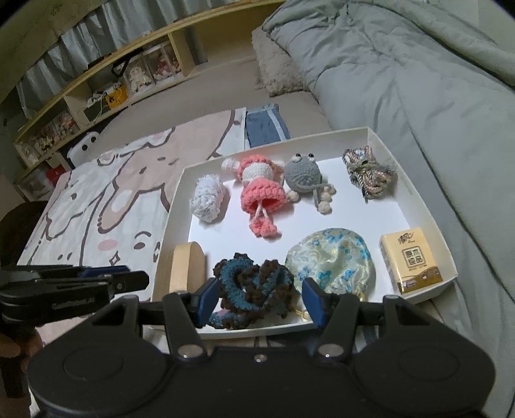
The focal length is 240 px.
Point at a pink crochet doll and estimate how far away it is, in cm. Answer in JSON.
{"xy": [263, 195], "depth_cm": 29.9}
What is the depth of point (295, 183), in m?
0.317
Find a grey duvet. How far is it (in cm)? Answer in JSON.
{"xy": [401, 68], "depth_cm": 31.8}
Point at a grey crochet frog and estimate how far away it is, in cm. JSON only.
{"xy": [303, 176], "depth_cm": 31.0}
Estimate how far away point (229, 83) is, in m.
0.800
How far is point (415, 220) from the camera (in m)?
0.248
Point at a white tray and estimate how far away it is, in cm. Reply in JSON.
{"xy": [401, 211], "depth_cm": 28.2}
